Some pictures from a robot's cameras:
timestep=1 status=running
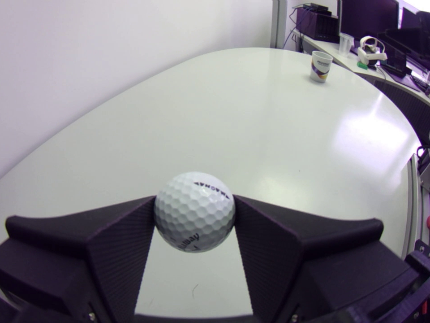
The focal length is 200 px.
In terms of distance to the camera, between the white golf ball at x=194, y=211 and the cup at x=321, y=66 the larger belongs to the cup.
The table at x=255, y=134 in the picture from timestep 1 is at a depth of 452 millimeters.
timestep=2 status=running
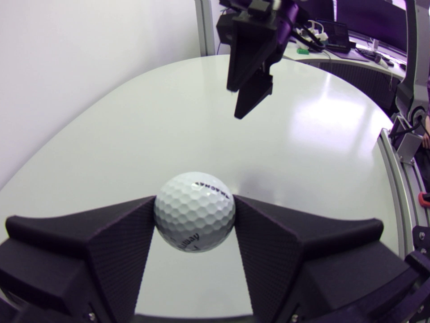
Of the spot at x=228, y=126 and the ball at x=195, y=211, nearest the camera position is the ball at x=195, y=211.
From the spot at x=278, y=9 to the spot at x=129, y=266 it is 314 millimeters.
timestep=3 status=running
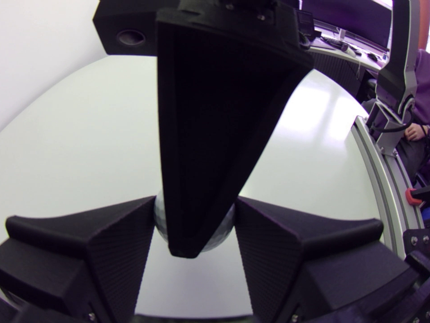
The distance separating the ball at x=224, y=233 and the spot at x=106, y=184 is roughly 208 millimeters.
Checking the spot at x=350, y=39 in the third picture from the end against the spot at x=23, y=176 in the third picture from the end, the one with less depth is the spot at x=23, y=176 in the third picture from the end.
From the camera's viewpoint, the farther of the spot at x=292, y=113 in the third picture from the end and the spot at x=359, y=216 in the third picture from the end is the spot at x=292, y=113 in the third picture from the end.
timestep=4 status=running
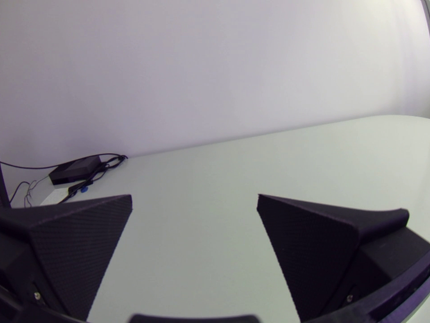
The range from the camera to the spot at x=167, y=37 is 628 millimeters.
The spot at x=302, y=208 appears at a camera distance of 74 millimeters.
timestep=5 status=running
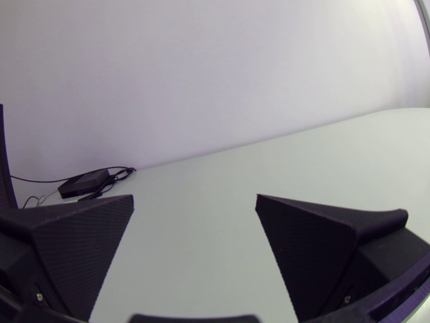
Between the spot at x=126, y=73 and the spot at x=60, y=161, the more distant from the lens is the spot at x=60, y=161.
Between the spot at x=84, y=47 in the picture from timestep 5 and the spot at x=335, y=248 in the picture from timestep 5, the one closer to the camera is the spot at x=335, y=248 in the picture from timestep 5.
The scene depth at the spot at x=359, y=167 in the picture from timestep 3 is 307 millimeters.
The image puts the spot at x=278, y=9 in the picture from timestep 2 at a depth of 211 millimeters.
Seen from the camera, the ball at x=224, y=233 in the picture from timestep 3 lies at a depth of 125 millimeters.
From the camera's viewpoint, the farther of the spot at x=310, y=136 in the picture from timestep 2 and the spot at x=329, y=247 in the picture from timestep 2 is the spot at x=310, y=136 in the picture from timestep 2.
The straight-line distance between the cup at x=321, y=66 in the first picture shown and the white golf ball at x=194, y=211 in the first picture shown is 714 millimeters.
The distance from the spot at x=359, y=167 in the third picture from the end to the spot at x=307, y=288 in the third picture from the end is 350 millimeters.
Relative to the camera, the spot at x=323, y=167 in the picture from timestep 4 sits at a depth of 478 millimeters.
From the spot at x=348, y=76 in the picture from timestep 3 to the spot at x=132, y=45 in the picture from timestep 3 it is 2360 millimeters.
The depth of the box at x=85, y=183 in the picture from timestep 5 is 696 millimeters.
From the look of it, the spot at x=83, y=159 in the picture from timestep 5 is 846 millimeters from the camera.
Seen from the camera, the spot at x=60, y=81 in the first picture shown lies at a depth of 413 millimeters.
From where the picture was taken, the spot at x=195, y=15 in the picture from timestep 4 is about 594 millimeters away.
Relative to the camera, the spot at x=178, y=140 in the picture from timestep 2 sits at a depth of 428 millimeters.
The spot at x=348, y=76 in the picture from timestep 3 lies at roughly 1714 millimeters from the camera.
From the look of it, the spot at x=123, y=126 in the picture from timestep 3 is 349 millimeters from the camera.
